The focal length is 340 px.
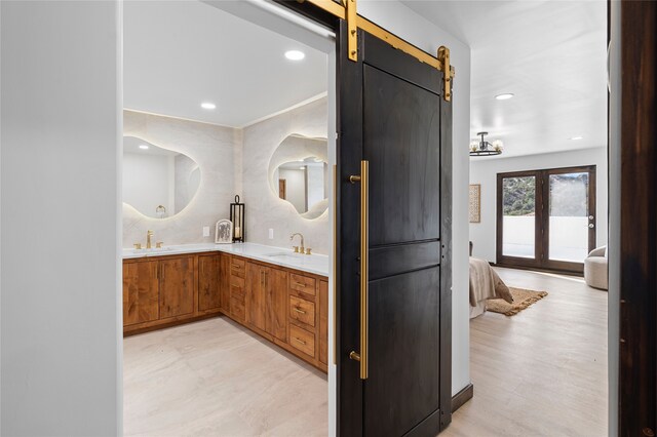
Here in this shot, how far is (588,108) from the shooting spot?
13.7ft

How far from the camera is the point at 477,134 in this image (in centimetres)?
571

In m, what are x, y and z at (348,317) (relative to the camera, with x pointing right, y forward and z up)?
(0.09, 1.47, -0.42)

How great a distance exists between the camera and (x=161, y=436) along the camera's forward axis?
2.10 metres

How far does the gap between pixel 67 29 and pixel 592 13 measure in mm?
2668

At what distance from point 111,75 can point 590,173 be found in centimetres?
846

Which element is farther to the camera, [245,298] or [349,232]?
[245,298]

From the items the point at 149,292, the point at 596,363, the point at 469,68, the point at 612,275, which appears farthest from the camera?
the point at 149,292

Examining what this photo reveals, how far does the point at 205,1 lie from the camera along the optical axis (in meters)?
1.26

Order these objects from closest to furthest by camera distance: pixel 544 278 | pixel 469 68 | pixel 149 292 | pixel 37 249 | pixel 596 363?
pixel 37 249, pixel 469 68, pixel 596 363, pixel 149 292, pixel 544 278

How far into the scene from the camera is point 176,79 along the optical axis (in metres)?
3.16

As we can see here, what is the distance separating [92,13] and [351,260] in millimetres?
1187

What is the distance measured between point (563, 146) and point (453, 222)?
591 centimetres

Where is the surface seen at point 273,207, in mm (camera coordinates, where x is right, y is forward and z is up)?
(-706, 4418, 139)

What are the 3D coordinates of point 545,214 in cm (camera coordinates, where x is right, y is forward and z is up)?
(480, 760, 8)

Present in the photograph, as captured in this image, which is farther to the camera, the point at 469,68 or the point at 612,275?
the point at 469,68

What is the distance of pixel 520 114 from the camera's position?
4.46 meters

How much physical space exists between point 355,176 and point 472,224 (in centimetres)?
826

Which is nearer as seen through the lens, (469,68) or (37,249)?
(37,249)

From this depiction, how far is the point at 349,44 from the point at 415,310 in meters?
1.37

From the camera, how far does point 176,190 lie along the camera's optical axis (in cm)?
459

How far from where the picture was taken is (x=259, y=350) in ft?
11.1

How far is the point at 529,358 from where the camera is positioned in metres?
3.22
